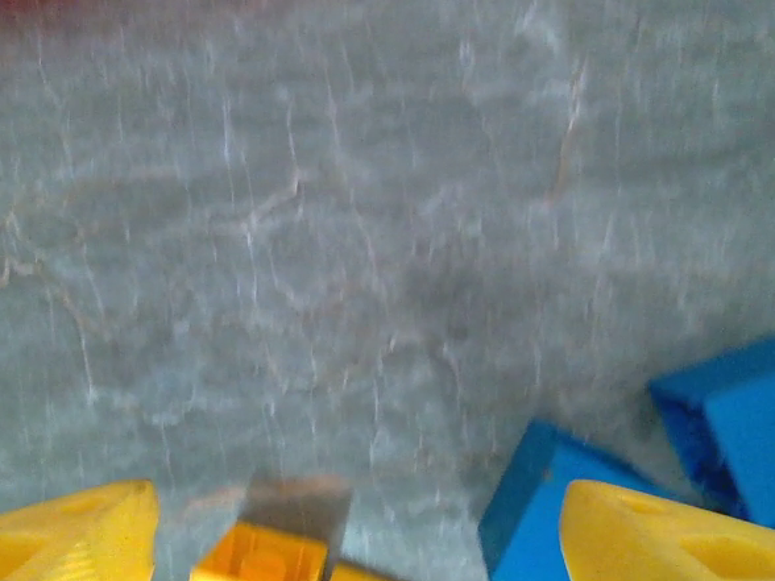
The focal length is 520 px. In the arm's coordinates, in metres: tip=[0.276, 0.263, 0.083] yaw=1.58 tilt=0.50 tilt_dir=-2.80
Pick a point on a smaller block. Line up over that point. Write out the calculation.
Smaller block: pixel (257, 580)
Where the gripper would land: (397, 429)
Gap right in the picture ≈ -0.035 m
Gap up in the picture ≈ -0.036 m
Picture right, in the arm's axes = (cos(yaw), sin(yaw)) = (cos(1.58), sin(1.58)) = (-0.009, 1.000)
Picture up, in the arm's axes = (-sin(yaw), cos(yaw)) = (-1.000, -0.009)
Move = gap right × picture right + gap up × picture up = -0.035 × (-0.009, 1.000) + (-0.036) × (-1.000, -0.009) = (0.036, -0.035) m
New position = tip + move = (0.276, 0.263) + (0.036, -0.035) = (0.312, 0.228) m
Length of the move = √(0.036² + (-0.035)²) = 0.050 m
Lined up before moving (within 0.02 m)? 0.050 ≥ 0.02, so no
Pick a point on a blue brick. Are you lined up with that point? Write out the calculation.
Blue brick: pixel (715, 405)
Where the gripper would land: (397, 429)
Gap right in the picture ≈ 0.076 m
Gap up in the picture ≈ 0.014 m
Picture right, in the arm's axes = (cos(yaw), sin(yaw)) = (cos(1.58), sin(1.58)) = (-0.009, 1.000)
Picture up, in the arm's axes = (-sin(yaw), cos(yaw)) = (-1.000, -0.009)
Move = gap right × picture right + gap up × picture up = 0.076 × (-0.009, 1.000) + 0.014 × (-1.000, -0.009) = (-0.015, 0.076) m
New position = tip + move = (0.276, 0.263) + (-0.015, 0.076) = (0.261, 0.339) m
Length of the move = √((-0.015)² + 0.076²) = 0.077 m
Lined up (within 0.02 m)? 0.077 ≥ 0.02, so no
